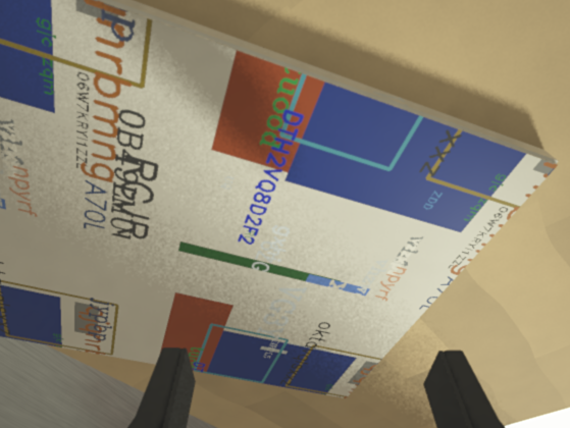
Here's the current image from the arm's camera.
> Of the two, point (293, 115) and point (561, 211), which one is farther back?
Looks like point (561, 211).
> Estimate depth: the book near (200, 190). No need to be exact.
The camera is 13 centimetres from the book near (200, 190).
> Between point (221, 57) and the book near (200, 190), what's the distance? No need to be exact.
Best guess: 5 centimetres.
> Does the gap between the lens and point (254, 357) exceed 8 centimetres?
yes
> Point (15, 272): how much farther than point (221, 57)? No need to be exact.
Estimated 5 centimetres.
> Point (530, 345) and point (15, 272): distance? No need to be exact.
Close to 26 centimetres.
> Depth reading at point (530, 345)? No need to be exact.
20 centimetres or so.
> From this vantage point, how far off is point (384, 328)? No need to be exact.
It's roughly 17 centimetres from the lens.
